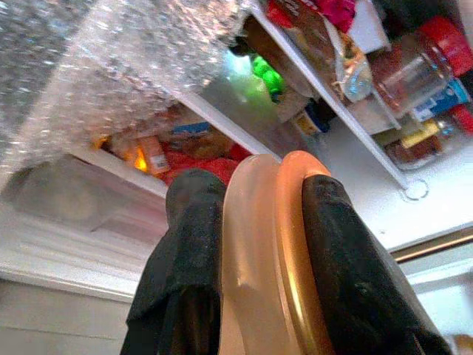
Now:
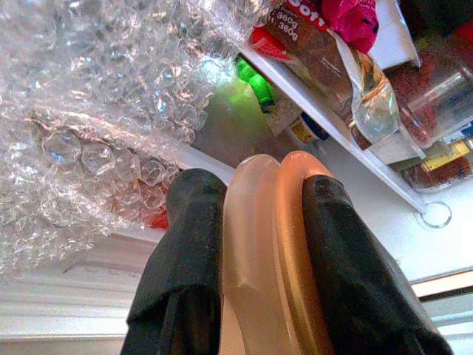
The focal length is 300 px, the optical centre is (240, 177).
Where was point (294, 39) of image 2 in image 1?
[296, 15]
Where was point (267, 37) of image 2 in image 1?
[278, 9]
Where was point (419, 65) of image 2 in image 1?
[390, 50]
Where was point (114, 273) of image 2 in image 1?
[135, 238]
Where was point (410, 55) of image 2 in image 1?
[383, 43]
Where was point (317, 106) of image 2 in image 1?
[312, 69]
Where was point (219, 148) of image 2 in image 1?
[236, 115]
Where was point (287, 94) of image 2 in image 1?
[291, 56]
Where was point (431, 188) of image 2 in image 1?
[410, 165]
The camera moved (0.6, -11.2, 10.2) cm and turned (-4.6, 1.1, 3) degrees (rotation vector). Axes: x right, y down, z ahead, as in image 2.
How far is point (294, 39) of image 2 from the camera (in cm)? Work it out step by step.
In image 1: (296, 15)
Lens distortion: small
With the camera's turn undone = (296, 15) rotated by (4.6, -1.1, -3) degrees = (283, -20)
Disparity in y = -20 - 39 = -59 px
Pixels from centre = -20 - 177 = -197 px
Depth = (focal length · move down - pixels from centre · move ahead) / disparity = (300 · (-11.2) - (-197) · 10.2) / (-59) = (-3360 - (-2009.4)) / (-59) = -1350.6 / (-59) = 22.9 cm
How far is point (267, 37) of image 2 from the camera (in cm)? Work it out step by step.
In image 1: (278, 9)
Lens distortion: small
With the camera's turn undone = (278, 9) rotated by (4.6, -1.1, -3) degrees = (264, -26)
Disparity in y = -26 - 37 = -63 px
Pixels from centre = -26 - 177 = -203 px
Depth = (focal length · move down - pixels from centre · move ahead) / disparity = (300 · (-11.2) - (-203) · 10.2) / (-63) = (-3360 - (-2070.6)) / (-63) = -1289.4 / (-63) = 20.5 cm
